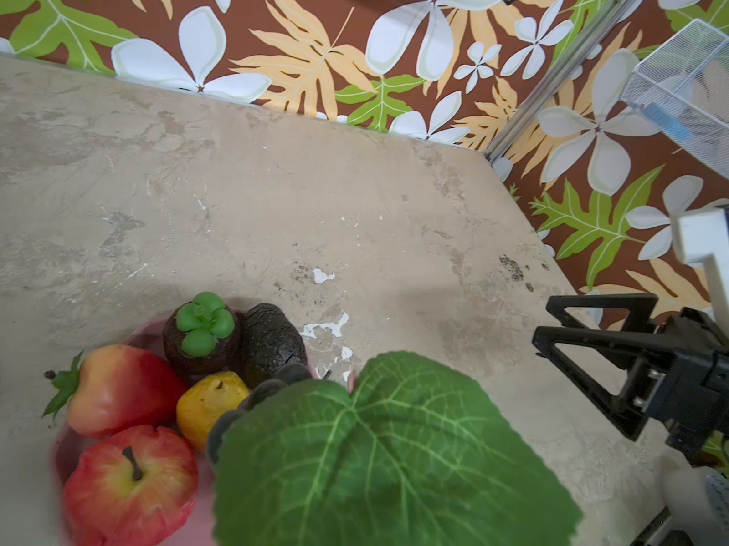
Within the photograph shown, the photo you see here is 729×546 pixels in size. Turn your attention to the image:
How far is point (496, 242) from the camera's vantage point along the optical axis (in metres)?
0.613

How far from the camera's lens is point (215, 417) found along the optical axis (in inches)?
8.53

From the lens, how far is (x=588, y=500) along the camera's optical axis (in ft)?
1.293

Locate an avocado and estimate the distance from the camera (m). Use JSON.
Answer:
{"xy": [271, 347], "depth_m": 0.253}

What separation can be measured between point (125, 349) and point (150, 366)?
0.065 ft

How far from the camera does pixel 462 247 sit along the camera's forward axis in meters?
0.558

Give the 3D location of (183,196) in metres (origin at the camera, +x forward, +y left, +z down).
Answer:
(0.366, 0.222, -0.088)

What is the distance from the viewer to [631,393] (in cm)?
20.7

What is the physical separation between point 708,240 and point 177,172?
497mm

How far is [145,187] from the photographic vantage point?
13.76 inches

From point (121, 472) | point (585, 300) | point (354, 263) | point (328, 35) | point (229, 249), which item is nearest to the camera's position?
point (121, 472)

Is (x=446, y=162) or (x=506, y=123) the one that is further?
(x=506, y=123)

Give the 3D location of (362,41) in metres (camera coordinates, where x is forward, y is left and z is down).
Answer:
(0.529, 0.004, -0.378)

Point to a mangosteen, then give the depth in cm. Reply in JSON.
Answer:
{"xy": [201, 339], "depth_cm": 23.1}

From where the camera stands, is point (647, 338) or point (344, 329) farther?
point (344, 329)

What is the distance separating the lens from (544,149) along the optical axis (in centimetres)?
76.3

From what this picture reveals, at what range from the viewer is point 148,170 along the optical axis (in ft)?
1.195

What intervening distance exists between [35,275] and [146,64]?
358mm

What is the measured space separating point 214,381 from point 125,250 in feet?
0.600

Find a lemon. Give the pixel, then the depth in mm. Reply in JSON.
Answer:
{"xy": [207, 407], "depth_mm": 217}
